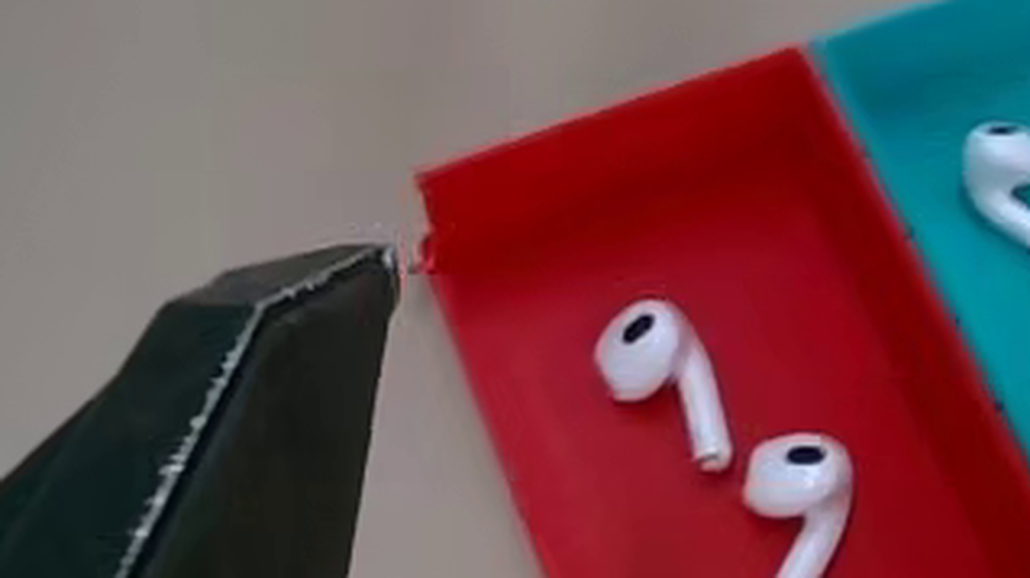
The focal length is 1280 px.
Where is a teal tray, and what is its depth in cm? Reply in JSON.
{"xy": [999, 285], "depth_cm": 24.1}
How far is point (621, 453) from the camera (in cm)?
22.1
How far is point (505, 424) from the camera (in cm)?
22.2
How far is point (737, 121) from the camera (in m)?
0.236
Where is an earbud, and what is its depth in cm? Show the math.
Location: (647, 350)
Edge pixels: (620, 311), (720, 470)
Span in the image = sqrt((720 - 620)^2 + (470 - 311)^2) = 188 px
Physical span ≈ 3.2 cm
Depth = focal length * physical span / span in the image = 1280 * 3.2 / 188 = 21.8 cm
